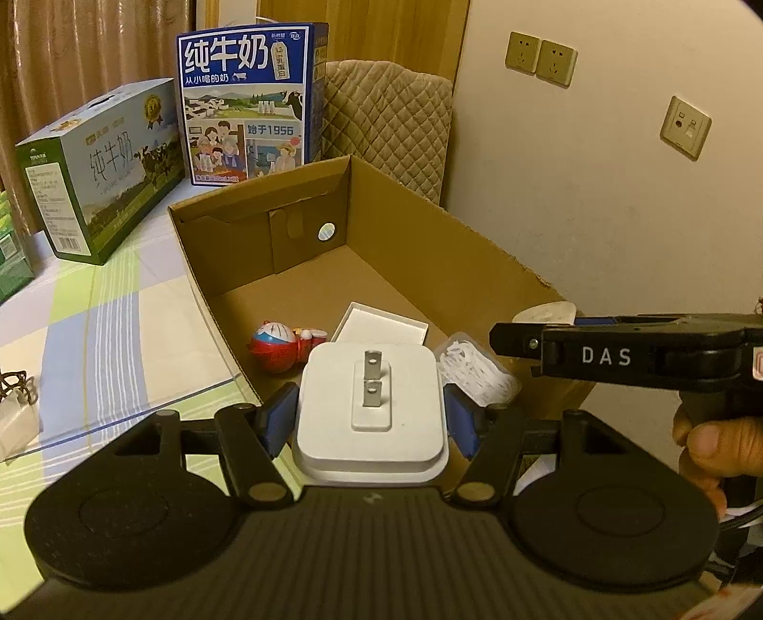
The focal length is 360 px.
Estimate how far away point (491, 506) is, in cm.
5.7
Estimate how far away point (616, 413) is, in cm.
68.1
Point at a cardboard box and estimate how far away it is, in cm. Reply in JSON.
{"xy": [396, 254], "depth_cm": 39.3}
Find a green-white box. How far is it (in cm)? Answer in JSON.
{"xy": [99, 166], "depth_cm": 34.6}
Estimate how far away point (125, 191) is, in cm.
41.7
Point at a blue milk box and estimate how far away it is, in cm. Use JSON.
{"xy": [250, 82], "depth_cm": 42.9}
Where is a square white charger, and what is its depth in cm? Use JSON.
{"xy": [345, 442], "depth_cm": 11.5}
